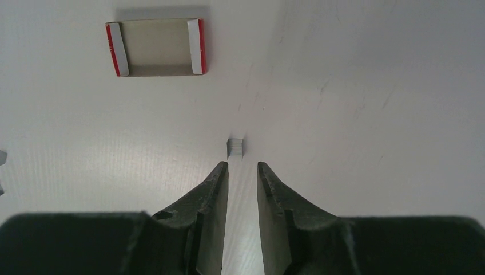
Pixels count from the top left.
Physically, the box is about 69 millimeters in length.
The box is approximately 39 millimeters in width.
